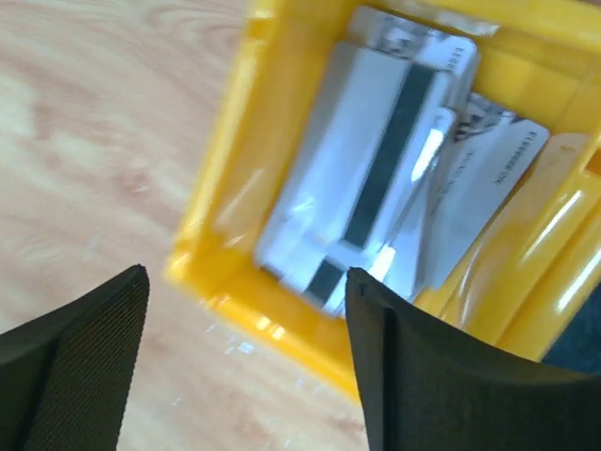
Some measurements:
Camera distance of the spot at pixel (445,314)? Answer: 21.8 cm
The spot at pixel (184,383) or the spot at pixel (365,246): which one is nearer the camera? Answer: The spot at pixel (365,246)
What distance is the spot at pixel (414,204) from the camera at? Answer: 21.0 cm
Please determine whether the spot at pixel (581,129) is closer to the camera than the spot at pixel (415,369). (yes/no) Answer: No
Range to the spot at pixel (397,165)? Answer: 20.6 cm
